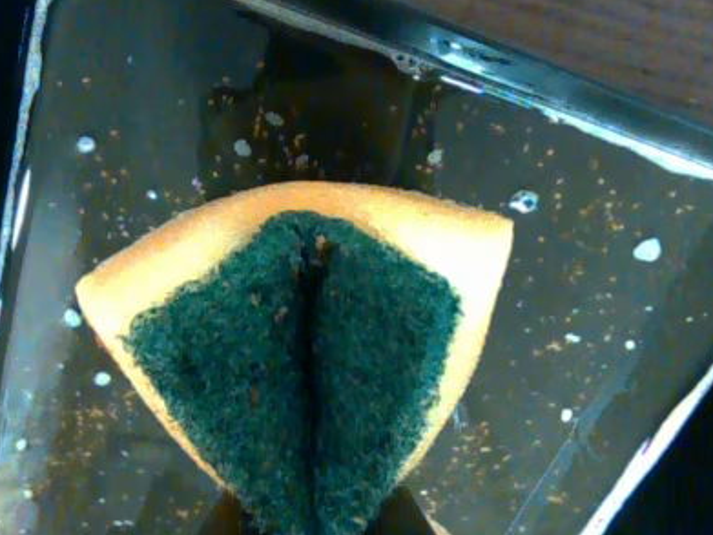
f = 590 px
The surface at (413, 408) is at a depth of 73 millimetres.
The camera is separated from the surface at (330, 389) by 75 millimetres.
The segment joining the surface at (413, 408) and the surface at (515, 220) has a length of 74 millimetres.
The 3D distance between the surface at (330, 389) and the surface at (604, 33) comes to 95 millimetres.
A string stretched from the surface at (516, 311) to the surface at (458, 163) would measure 40 millimetres.
Between the surface at (604, 33) and the surface at (516, 311), the object deeper in the scene is the surface at (516, 311).
